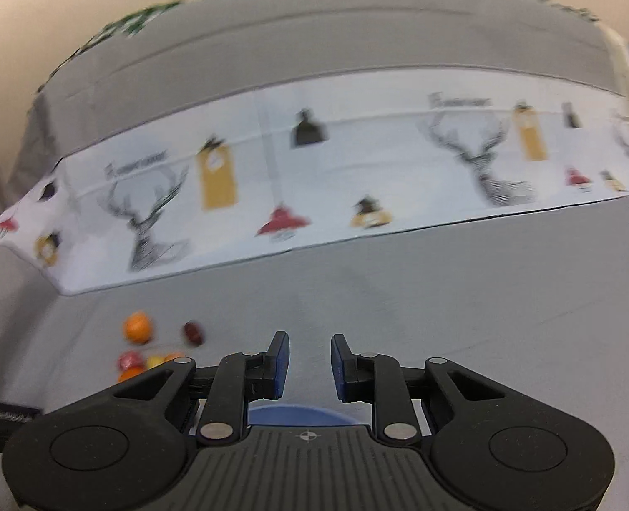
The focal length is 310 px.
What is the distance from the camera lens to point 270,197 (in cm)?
50.7

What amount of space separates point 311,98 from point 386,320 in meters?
0.39

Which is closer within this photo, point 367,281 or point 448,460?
point 448,460

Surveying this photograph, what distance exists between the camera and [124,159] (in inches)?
19.34

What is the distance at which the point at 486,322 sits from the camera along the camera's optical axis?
286 mm

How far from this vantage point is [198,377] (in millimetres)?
86

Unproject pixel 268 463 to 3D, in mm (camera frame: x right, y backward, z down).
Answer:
(-8, -47, 37)

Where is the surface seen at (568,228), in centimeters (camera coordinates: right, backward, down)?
(41.4, -38.1, -4.8)

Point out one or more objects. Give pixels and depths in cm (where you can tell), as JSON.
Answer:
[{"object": "white printed band", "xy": [312, 174]}, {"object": "fruits", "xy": [137, 327], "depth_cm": 32.7}]

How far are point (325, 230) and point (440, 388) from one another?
1.329ft

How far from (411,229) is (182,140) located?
16.51 inches

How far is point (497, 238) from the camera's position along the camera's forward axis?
1.293 ft

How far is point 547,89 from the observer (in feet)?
1.56

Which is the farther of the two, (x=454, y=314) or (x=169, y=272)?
(x=169, y=272)

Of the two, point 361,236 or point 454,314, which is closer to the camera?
point 454,314

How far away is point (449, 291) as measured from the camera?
0.33 metres

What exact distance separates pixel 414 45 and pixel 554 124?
354 millimetres

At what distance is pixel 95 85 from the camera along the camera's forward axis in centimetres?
43.2
